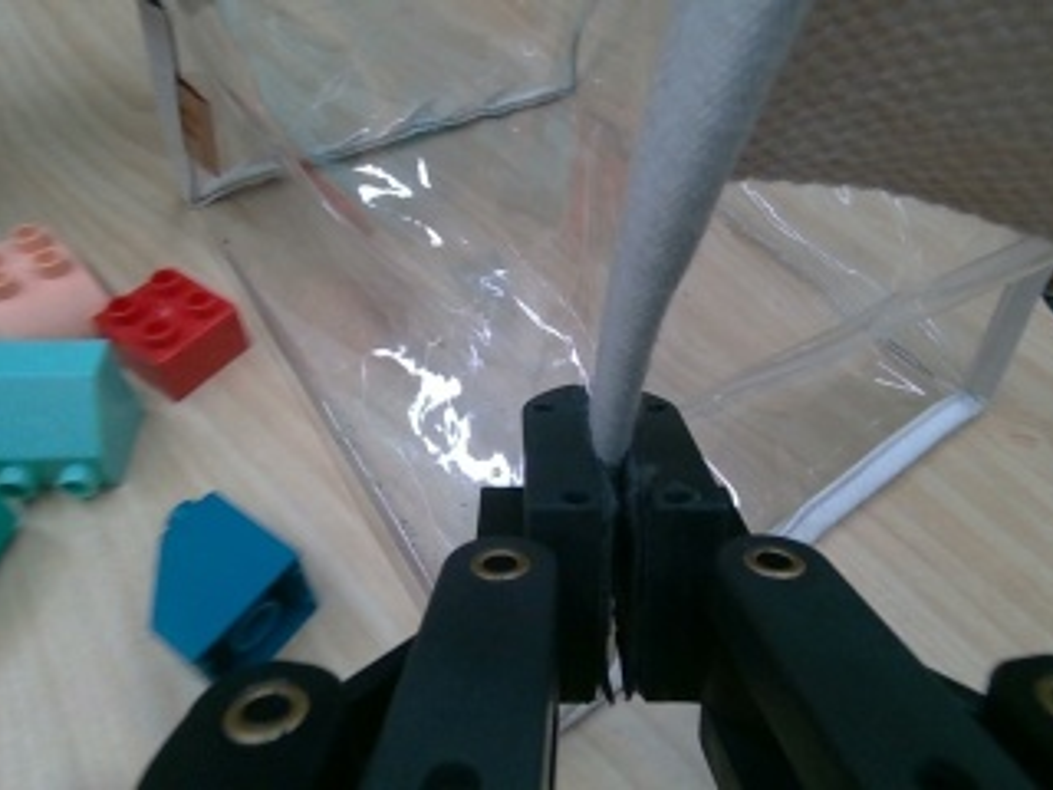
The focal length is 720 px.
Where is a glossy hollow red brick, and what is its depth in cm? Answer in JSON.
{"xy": [169, 324], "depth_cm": 21.8}
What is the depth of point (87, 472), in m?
0.196
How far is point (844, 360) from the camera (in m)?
0.264
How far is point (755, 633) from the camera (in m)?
0.062
